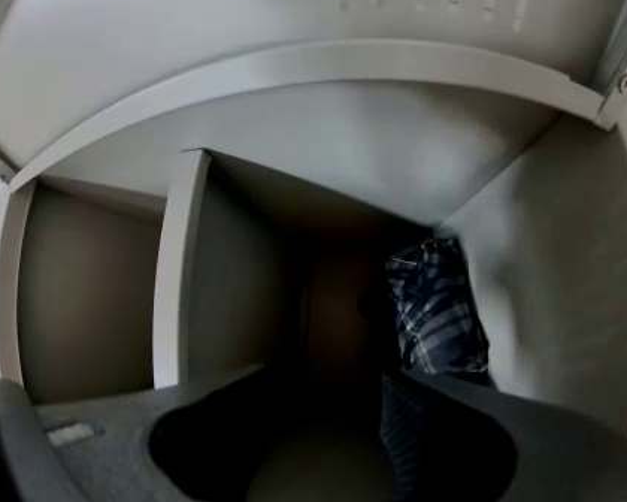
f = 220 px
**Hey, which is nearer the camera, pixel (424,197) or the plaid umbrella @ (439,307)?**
The plaid umbrella @ (439,307)

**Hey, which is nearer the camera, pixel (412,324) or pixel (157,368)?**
Pixel (157,368)

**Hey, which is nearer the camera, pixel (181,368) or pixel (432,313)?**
Pixel (181,368)

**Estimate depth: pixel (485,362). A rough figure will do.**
Approx. 129 mm

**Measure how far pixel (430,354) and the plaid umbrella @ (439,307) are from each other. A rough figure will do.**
Approx. 37 mm

